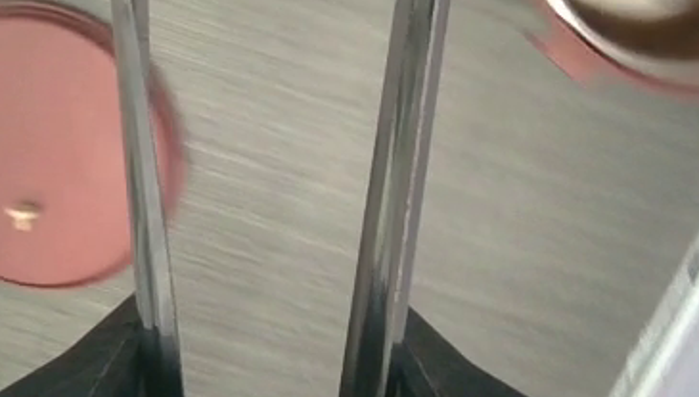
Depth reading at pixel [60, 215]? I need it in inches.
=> 15.5 in.
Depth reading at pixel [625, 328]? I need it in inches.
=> 16.9 in.
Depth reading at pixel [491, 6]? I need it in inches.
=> 14.7 in.
